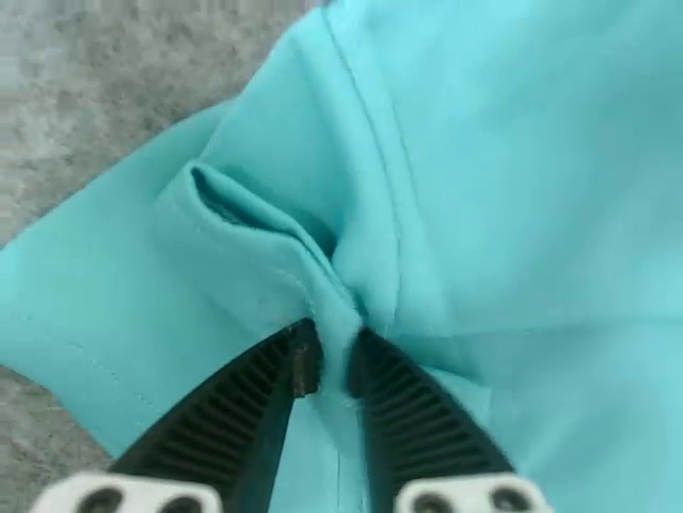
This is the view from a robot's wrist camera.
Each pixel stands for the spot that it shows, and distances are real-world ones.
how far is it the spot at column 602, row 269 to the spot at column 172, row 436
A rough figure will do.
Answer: 12 centimetres
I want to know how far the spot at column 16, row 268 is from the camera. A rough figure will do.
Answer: 13 centimetres
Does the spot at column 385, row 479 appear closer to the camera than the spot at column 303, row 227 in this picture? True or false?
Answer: true
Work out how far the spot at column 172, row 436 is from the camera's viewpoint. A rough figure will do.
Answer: 9 centimetres
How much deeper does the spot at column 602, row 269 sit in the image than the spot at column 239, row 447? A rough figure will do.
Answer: 5 centimetres
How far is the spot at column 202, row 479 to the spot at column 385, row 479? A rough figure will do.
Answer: 3 centimetres
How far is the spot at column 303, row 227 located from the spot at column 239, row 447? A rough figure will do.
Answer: 6 centimetres
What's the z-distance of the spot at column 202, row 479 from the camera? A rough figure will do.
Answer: 8 centimetres
